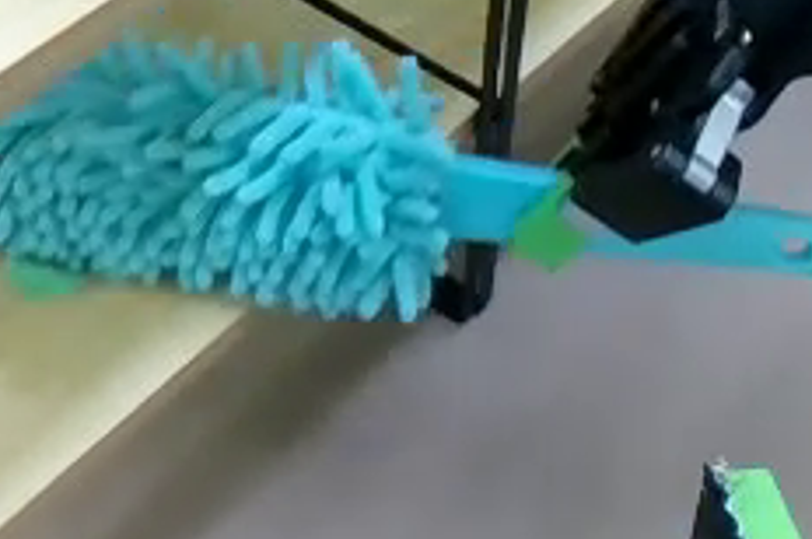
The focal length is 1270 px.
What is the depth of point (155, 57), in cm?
46.3
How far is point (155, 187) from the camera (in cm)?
45.2
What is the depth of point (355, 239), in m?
0.439
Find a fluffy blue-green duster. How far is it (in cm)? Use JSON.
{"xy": [204, 173], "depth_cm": 44.4}
